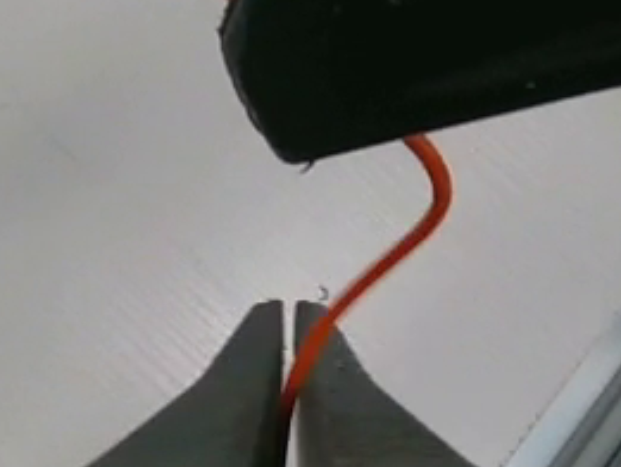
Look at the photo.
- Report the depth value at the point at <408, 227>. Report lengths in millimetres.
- approx. 363 mm
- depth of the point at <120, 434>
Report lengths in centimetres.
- approx. 31 cm
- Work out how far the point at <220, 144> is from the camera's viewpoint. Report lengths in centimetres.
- approx. 35 cm
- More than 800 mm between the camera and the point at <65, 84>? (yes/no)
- no
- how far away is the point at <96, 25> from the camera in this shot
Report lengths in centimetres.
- approx. 36 cm
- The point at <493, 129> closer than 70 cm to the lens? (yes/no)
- yes
